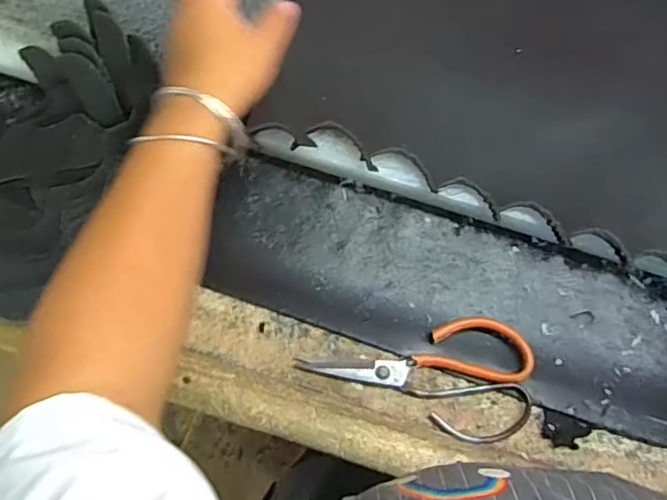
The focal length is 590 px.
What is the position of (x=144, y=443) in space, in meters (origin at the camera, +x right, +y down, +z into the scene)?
(-0.093, 0.095, 0.289)

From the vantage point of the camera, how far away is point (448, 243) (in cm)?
54.4

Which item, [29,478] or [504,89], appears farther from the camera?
[504,89]

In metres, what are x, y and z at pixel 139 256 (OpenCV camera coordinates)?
(-0.117, 0.004, 0.357)

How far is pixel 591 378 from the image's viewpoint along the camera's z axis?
506mm

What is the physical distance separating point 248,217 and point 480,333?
9.24 inches

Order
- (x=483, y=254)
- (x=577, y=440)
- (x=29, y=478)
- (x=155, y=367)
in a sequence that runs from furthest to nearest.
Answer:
(x=483, y=254)
(x=577, y=440)
(x=155, y=367)
(x=29, y=478)

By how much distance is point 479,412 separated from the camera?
1.644 feet

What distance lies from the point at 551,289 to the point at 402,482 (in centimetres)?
28.1

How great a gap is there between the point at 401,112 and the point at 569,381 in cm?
29.0

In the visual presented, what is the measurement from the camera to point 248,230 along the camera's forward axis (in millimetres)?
547

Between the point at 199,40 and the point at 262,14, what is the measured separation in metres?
0.060

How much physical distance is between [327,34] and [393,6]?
0.216 feet

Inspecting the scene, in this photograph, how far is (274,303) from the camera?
52.2 centimetres

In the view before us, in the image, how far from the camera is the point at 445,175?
569 millimetres

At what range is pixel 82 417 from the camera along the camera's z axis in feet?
0.963

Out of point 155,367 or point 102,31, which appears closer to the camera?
point 155,367

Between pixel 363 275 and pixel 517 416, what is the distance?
0.177 meters

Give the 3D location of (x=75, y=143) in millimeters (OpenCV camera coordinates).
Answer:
(-236, -98, 542)

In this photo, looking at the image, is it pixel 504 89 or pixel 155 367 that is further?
pixel 504 89

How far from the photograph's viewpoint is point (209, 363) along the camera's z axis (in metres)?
0.502

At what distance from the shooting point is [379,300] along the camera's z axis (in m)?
0.530

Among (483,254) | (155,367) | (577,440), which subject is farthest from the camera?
(483,254)
